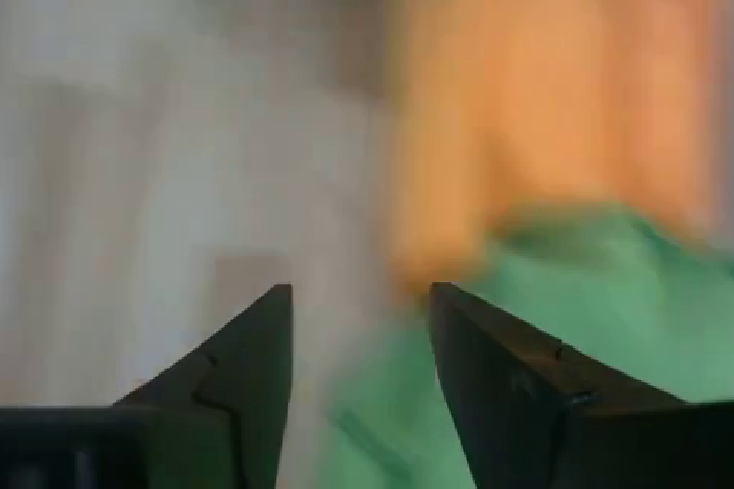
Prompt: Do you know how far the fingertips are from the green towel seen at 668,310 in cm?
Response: approx. 16.9 cm

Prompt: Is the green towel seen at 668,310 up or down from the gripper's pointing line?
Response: down

